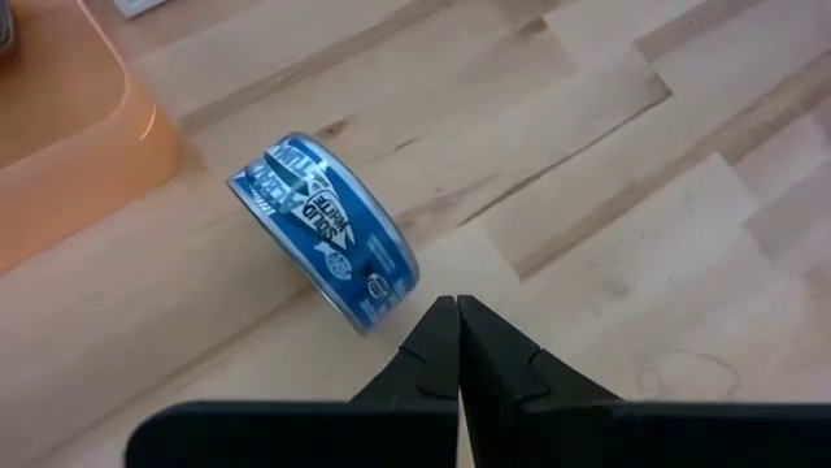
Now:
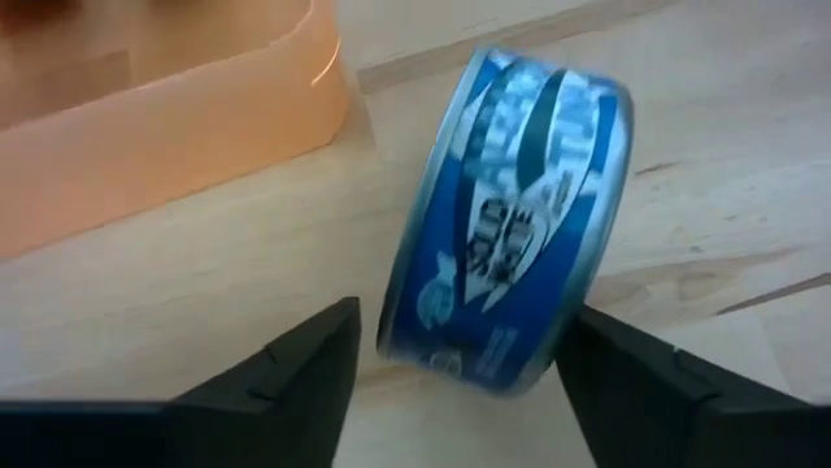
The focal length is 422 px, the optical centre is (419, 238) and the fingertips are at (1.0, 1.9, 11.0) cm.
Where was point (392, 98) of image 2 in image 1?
[213, 133]
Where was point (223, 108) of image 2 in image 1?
[80, 169]
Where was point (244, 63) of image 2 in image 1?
[89, 137]
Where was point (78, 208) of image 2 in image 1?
out of view
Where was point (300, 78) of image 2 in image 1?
[132, 138]
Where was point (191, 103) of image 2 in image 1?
[54, 171]
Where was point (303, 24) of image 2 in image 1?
[124, 102]
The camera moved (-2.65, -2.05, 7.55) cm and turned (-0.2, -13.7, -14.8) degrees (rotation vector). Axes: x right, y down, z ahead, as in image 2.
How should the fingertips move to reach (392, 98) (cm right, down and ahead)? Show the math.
In image 1: (213, 133)
Lens distortion: small
Without the rotation = (213, 133) rotated by (0.2, 13.7, 14.8) degrees = (356, 106)
Shift in x = 356 − 392 = -36 px
Pixels from centre = 356 − 419 = -63 px
Depth = (focal length × move right − pixels from centre × move ahead) / shift = (422 × (-2.65) − (-63) × 7.55) / (-36) = (-1118.3 − (-475.65)) / (-36) = -642.65 / (-36) = 17.9 cm
Right of the camera = (x − centre x) × depth / focal length = (392 − 419) × 17.9 / 422 = -1.1 cm
Down from the camera = (y − centre y) × depth / focal length = (98 − 238) × 17.9 / 422 = -5.9 cm
From the fingertips = (right, down, depth) − fingertips = (-1.1, -5.9, 17.9) − (1.0, 1.9, 11.0) = (-2.1, -7.8, 6.9) cm
Between the fingers? no
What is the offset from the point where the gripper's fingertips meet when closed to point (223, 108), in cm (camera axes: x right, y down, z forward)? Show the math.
In image 1: (80, 169)
Lens distortion: small, but the point shifts too little to triangulate reliably
Estimated depth ≈ 11.7 cm
Right of the camera = (x − centre x) × depth / focal length = (223 − 419) × 11.7 / 422 = -5.4 cm
Down from the camera = (y − centre y) × depth / focal length = (108 − 238) × 11.7 / 422 = -3.6 cm
From the fingertips = (right, down, depth) − fingertips = (-5.4, -3.6, 11.7) − (1.0, 1.9, 11.0) = (-6.4, -5.5, 0.7) cm
Between the fingers? no
